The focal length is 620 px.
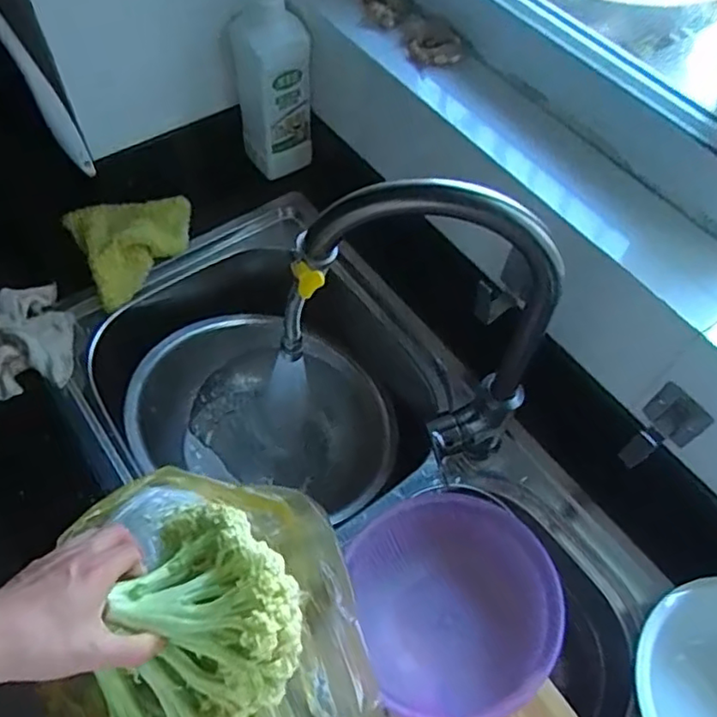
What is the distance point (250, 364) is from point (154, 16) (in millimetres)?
449

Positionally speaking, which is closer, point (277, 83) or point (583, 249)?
point (583, 249)

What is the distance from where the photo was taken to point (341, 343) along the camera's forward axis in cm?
83.2

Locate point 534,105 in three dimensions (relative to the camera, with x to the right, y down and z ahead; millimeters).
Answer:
(186, -266, 654)

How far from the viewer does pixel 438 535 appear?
66.9cm

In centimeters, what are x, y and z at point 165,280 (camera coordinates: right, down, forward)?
(-25.3, -10.3, 81.1)

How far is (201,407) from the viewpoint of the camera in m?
0.862

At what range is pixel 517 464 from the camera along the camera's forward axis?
2.381 ft

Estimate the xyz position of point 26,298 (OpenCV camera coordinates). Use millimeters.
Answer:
(-394, -72, 736)

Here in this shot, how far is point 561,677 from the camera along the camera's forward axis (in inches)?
27.93

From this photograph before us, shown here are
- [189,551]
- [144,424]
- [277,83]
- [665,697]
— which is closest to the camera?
[189,551]

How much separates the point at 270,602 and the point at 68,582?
0.130 meters

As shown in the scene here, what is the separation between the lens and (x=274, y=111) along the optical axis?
0.787m

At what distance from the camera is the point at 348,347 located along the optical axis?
829 millimetres

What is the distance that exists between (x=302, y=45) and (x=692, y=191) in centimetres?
46.1

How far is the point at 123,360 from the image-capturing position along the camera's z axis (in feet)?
2.892

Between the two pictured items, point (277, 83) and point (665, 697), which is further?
point (277, 83)

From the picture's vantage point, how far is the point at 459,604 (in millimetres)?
637

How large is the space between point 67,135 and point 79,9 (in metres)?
0.137

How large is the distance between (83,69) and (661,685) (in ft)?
2.867

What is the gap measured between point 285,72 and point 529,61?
29.0cm

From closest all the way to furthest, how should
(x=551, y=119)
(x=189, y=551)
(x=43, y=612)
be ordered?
(x=43, y=612)
(x=189, y=551)
(x=551, y=119)

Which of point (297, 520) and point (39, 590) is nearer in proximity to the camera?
point (39, 590)
